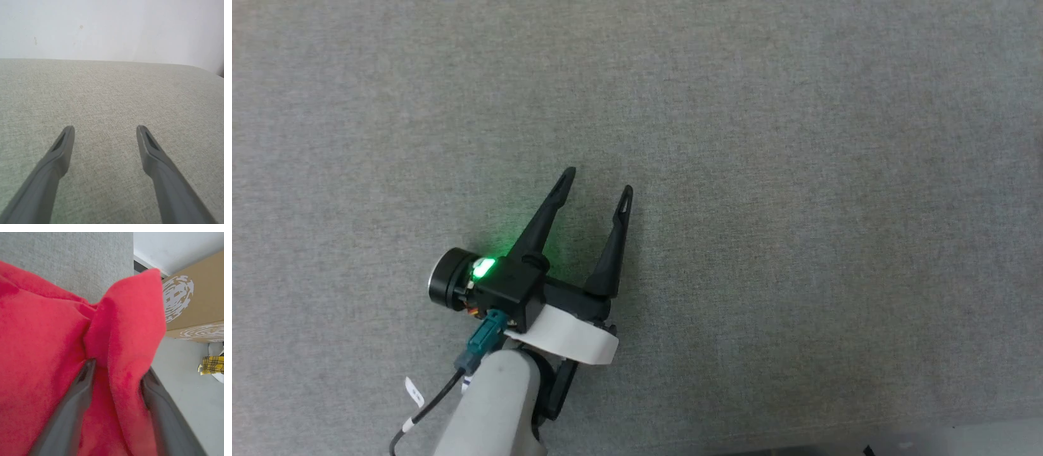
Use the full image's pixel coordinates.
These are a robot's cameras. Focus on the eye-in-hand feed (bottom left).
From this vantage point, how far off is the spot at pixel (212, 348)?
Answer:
~33.0 in
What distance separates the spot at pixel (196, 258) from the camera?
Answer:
~22.7 in
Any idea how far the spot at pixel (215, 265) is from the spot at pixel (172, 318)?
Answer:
~8.8 in
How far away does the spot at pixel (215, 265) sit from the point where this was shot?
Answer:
~19.3 in
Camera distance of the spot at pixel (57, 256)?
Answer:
~4.7 in
